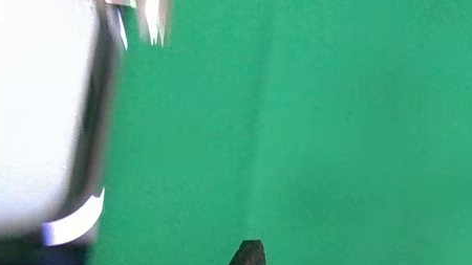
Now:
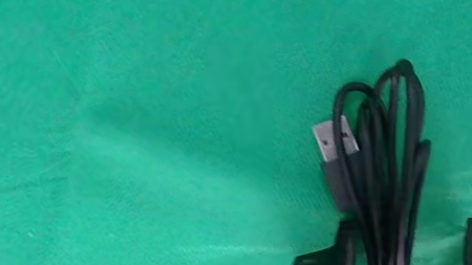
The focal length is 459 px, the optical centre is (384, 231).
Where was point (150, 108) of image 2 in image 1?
out of view
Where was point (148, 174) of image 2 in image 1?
out of view
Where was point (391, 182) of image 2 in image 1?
out of view
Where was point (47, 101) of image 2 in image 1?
out of view
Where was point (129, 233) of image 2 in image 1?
out of view
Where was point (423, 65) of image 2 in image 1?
out of view
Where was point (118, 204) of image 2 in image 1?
out of view
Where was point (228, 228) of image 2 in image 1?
out of view
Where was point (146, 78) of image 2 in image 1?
out of view
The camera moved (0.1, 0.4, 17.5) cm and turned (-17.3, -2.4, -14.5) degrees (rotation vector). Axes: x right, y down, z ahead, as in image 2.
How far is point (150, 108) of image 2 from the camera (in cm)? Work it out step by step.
Match in image 1: out of view, so can't triangulate
Depth by eye ≈ 14.6 cm
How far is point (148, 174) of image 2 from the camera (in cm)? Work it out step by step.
Match in image 1: out of view, so can't triangulate
Depth by eye ≈ 15.1 cm
